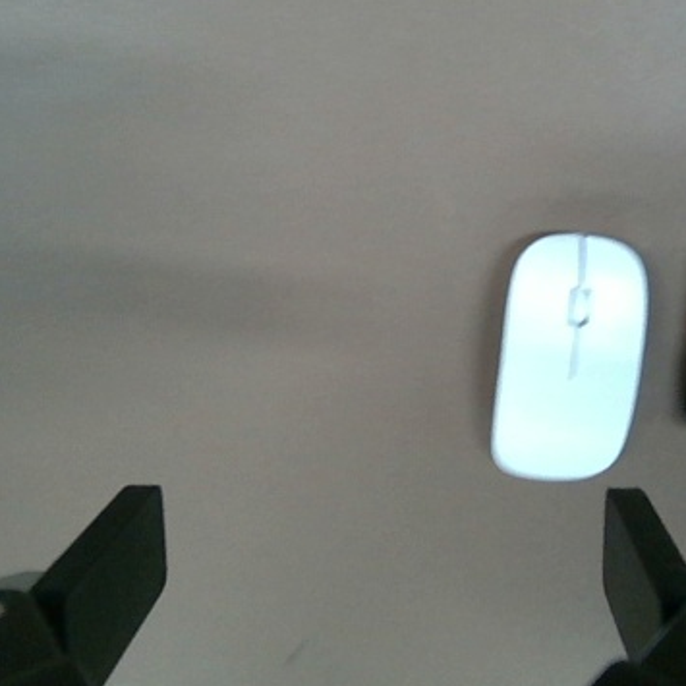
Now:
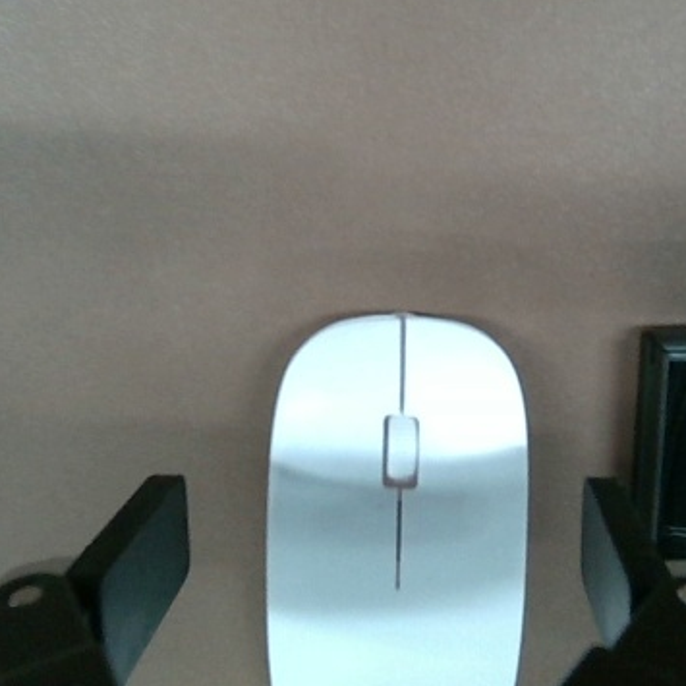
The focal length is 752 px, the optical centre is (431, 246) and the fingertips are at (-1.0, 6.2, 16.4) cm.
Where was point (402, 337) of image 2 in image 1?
[581, 243]
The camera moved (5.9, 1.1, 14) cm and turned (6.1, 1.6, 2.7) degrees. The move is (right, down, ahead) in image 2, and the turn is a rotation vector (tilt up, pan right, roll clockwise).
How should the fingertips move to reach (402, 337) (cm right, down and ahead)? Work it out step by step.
In image 1: (581, 243)
Lens distortion: small
Corrected for the turn = (581, 243) rotated by (-6.1, -1.6, -2.7) degrees = (562, 317)
Shift in x = 562 - 402 = 160 px
Pixels from centre = 562 - 431 = 131 px
Depth = (focal length · move right - pixels from centre · move ahead) / shift = (752 · 5.9 - 131 · 14) / 160 = (4436.8 - 1834) / 160 = 2602.8 / 160 = 16.3 cm
Right of the camera = (x - centre x) · depth / focal length = (402 - 431) · 16.3 / 752 = -0.6 cm
Down from the camera = (y - centre y) · depth / focal length = (337 - 246) · 16.3 / 752 = 2.0 cm
Offset = (right, down, depth) - fingertips = (-0.6, 2.0, 16.3) - (-1.0, 6.2, 16.4) = (0.4, -4.2, -0.1) cm
Between the fingers? no
